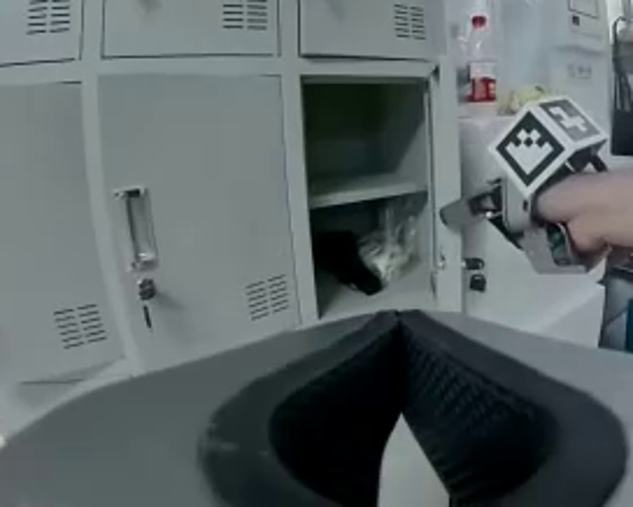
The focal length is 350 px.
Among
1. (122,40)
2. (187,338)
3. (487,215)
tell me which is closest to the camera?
(487,215)

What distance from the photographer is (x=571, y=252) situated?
286mm

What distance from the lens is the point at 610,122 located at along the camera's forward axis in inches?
53.22

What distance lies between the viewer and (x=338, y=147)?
0.88 metres

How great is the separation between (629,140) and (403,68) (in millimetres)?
1687

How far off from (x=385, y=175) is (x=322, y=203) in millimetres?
214

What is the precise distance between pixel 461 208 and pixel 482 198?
3.4 centimetres

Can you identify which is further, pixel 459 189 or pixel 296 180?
pixel 459 189

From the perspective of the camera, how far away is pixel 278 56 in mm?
489

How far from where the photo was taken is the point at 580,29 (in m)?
1.12

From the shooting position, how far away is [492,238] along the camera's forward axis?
2.158 ft

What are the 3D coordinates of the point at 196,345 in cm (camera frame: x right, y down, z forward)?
(-18.3, 14.4, 56.2)

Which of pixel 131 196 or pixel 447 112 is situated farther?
pixel 447 112

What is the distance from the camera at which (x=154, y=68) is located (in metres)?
0.45

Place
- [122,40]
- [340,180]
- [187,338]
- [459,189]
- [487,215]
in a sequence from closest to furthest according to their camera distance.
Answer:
1. [487,215]
2. [122,40]
3. [187,338]
4. [459,189]
5. [340,180]

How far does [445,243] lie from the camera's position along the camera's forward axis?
68.3 cm

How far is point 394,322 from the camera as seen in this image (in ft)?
0.37

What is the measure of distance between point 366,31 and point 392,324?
0.55 metres

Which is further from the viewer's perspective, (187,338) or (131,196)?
(187,338)

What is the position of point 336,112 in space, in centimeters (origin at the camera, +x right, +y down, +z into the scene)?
(4.3, -35.6, 85.2)

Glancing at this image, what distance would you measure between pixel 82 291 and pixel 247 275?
0.822 feet

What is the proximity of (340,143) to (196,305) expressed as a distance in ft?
1.79

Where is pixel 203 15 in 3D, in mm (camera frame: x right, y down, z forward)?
(-185, -336, 442)
